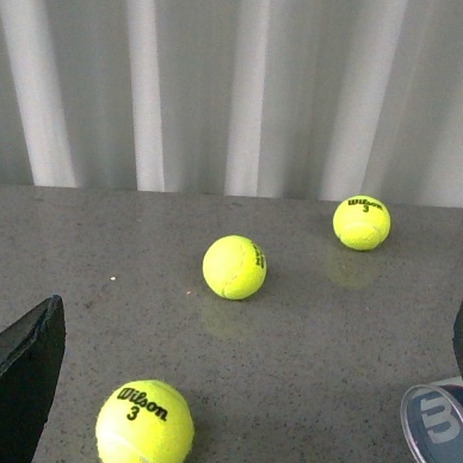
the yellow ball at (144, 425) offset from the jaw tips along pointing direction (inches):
5
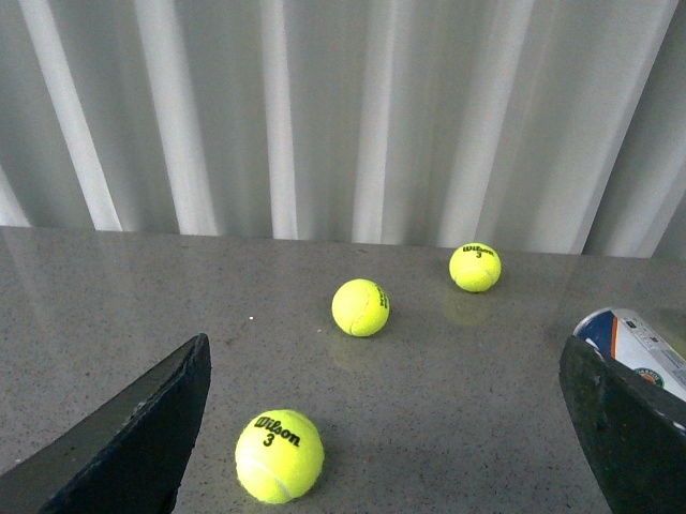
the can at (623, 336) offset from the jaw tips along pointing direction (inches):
9
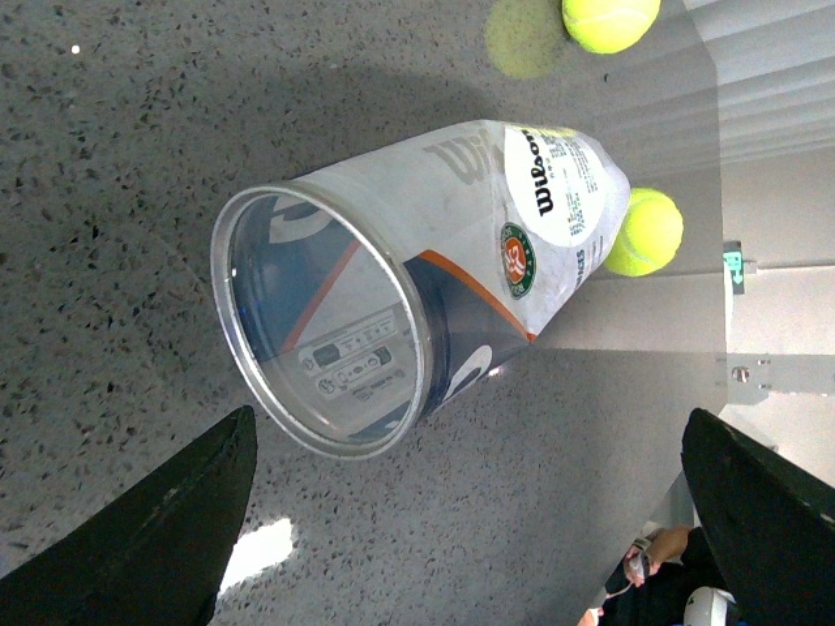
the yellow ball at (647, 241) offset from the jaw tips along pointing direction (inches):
11
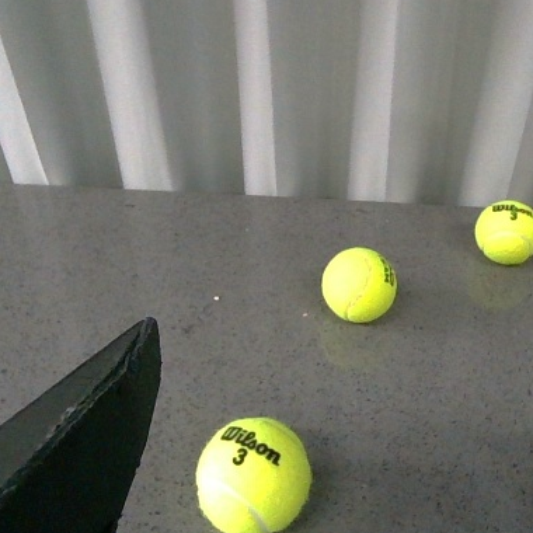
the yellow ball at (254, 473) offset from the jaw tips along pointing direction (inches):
5
